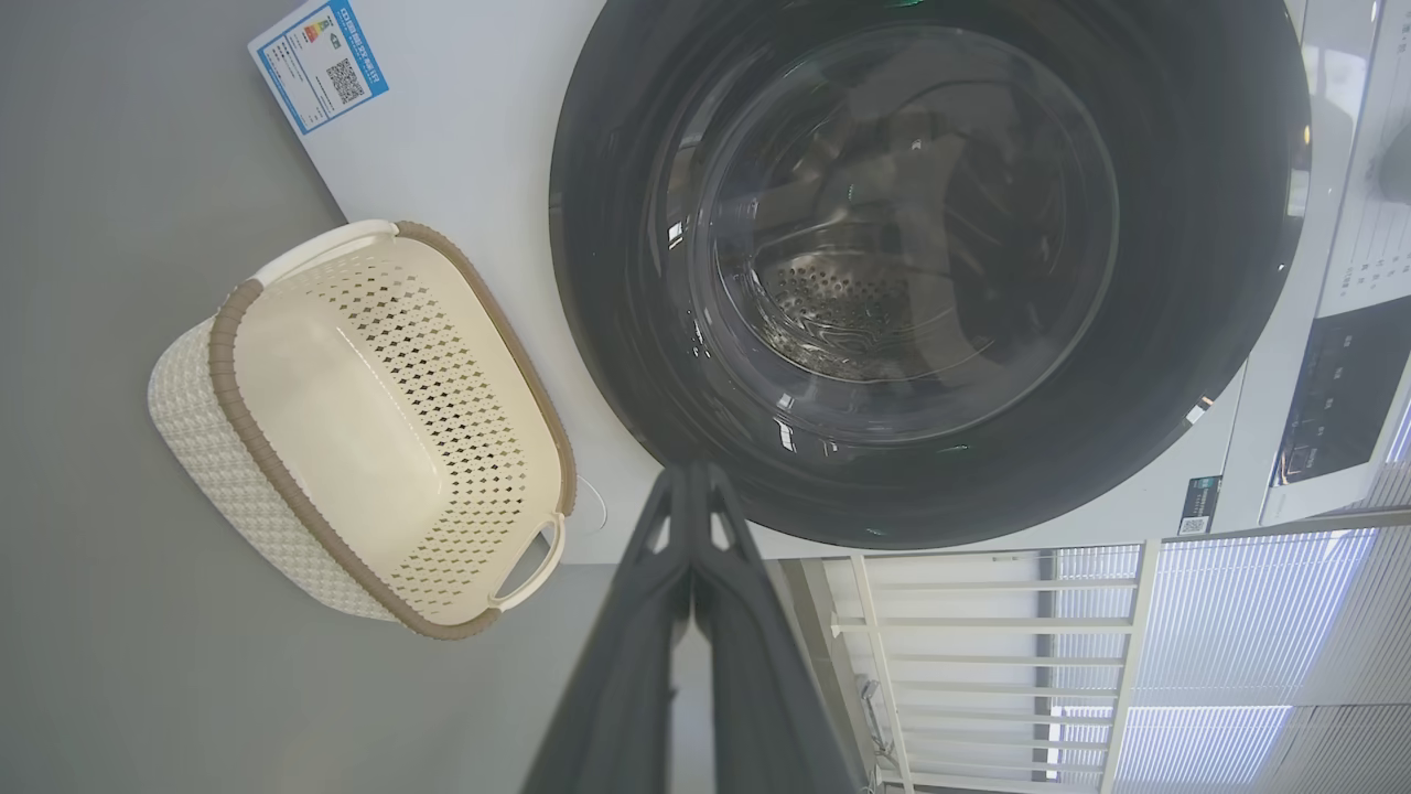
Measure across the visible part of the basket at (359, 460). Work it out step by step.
Actual span ≈ 23.3 cm
Endpoints: (252, 545), (515, 338)
Span in the image = √((515 - 252)² + (545 - 338)²) = 335 px
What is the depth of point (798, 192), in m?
0.379
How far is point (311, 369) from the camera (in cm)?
43.6
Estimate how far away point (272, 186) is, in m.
0.420
